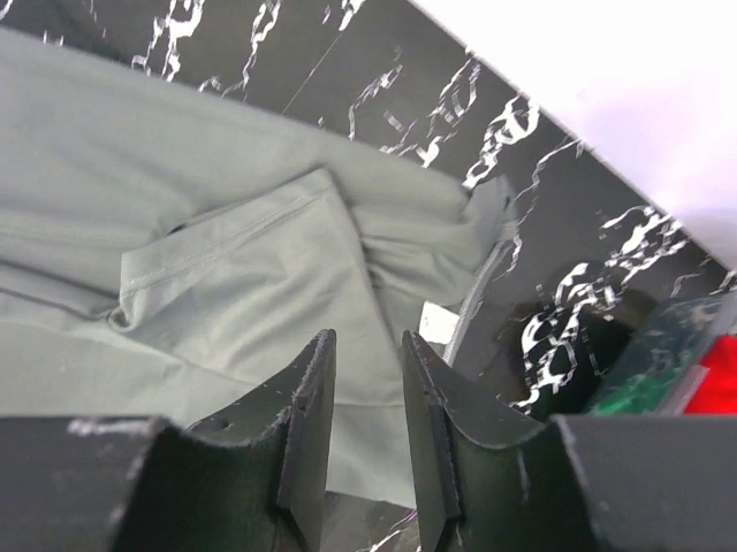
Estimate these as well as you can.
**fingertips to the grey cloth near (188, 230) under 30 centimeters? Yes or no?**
Yes.

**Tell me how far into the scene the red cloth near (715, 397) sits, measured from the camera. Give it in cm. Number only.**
23.4

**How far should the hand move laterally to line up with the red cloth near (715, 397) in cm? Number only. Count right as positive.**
18.2

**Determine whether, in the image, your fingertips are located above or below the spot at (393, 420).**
Above.

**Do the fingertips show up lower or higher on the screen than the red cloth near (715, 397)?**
Higher.

